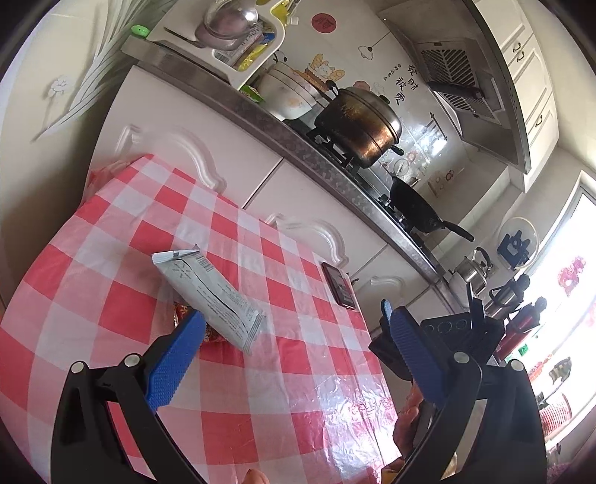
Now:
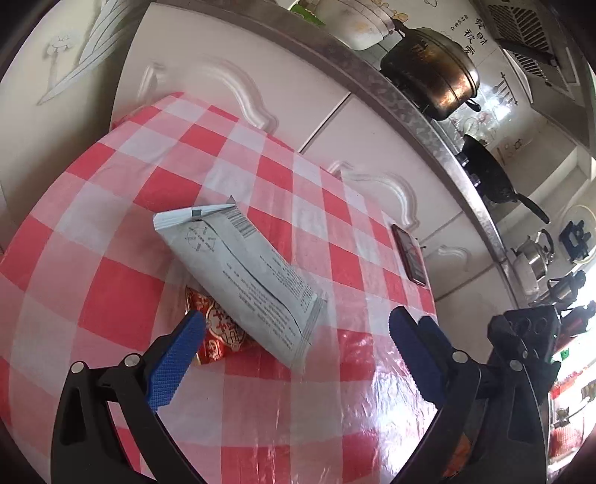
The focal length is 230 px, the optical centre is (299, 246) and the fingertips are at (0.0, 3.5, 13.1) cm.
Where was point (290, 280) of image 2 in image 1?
[238, 300]
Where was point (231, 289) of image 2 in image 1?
[203, 301]
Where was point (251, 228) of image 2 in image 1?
[210, 266]
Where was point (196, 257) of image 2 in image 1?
[180, 281]
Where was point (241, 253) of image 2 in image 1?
[206, 281]
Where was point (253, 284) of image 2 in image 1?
[215, 299]
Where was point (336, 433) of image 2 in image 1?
[285, 410]
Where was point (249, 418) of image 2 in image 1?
[218, 391]
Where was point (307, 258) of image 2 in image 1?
[250, 288]
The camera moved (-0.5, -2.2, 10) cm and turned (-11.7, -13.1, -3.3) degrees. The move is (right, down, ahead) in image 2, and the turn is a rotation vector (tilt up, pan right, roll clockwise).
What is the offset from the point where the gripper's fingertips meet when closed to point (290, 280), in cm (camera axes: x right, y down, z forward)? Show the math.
Match in image 1: (238, 300)
Lens distortion: too large to triangulate
Estimated depth ≈ 19.2 cm
Right of the camera = (x - centre x) · depth / focal length = (290 - 299) · 19.2 / 230 = -0.8 cm
Down from the camera = (y - centre y) · depth / focal length = (280 - 246) · 19.2 / 230 = 2.8 cm
Offset = (right, down, depth) - fingertips = (-0.8, 2.8, 19.2) - (0.0, 3.5, 13.1) = (-0.8, -0.7, 6.1) cm
If I closed now, would that point be between the fingertips? no
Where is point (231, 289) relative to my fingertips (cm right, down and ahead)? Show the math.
Match in image 1: (203, 301)
Lens distortion: too large to triangulate
Estimated depth ≈ 14.1 cm
Right of the camera ≈ -4.4 cm
Down from the camera ≈ 2.8 cm
Offset = (right, down, depth) - fingertips = (-4.4, 2.8, 14.1) - (0.0, 3.5, 13.1) = (-4.4, -0.7, 1.0) cm
If I closed now, would that point be between the fingertips? maybe
